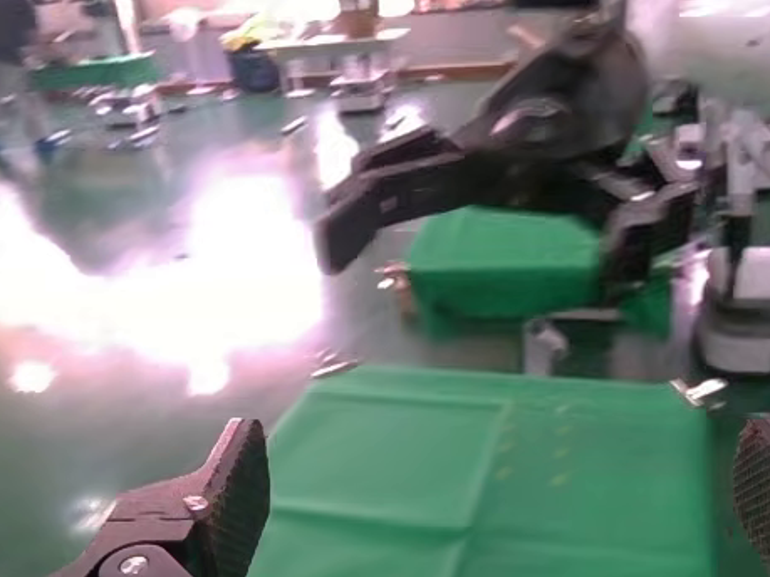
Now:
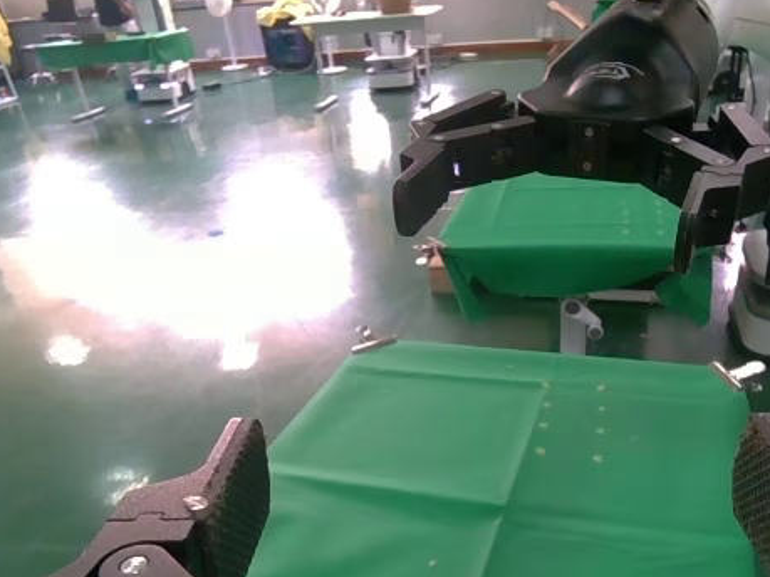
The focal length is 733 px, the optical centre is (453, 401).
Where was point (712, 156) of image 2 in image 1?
[629, 193]
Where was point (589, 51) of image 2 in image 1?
[519, 88]
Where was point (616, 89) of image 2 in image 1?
[544, 126]
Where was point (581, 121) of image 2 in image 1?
[507, 158]
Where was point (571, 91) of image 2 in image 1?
[498, 128]
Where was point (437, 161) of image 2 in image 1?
[363, 200]
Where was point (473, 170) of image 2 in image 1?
[405, 205]
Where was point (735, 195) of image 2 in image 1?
[650, 231]
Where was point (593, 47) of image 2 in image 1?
[522, 84]
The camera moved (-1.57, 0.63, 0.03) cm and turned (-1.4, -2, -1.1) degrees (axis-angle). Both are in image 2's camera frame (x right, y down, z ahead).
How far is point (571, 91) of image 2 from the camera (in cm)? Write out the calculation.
In image 1: (498, 128)
Lens distortion: small
Corrected for the turn = (498, 128) rotated by (1.4, 2, 1.1) degrees = (530, 108)
Parallax in x = 530 − 571 = -41 px
Pixels from centre = 530 − 453 = 77 px
Depth = (focal length × move right − pixels from centre × move ahead) / parallax = (733 × (-1.57) − 77 × 0.03) / (-41) = (-1150.81 − 2.31) / (-41) = -1153.12 / (-41) = 28.1 cm
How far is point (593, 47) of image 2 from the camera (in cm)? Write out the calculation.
In image 1: (522, 84)
Lens distortion: small
Corrected for the turn = (522, 84) rotated by (1.4, 2, 1.1) degrees = (555, 63)
Parallax in x = 555 − 593 = -38 px
Pixels from centre = 555 − 453 = 102 px
Depth = (focal length × move right − pixels from centre × move ahead) / parallax = (733 × (-1.57) − 102 × 0.03) / (-38) = (-1150.81 − 3.06) / (-38) = -1153.87 / (-38) = 30.4 cm
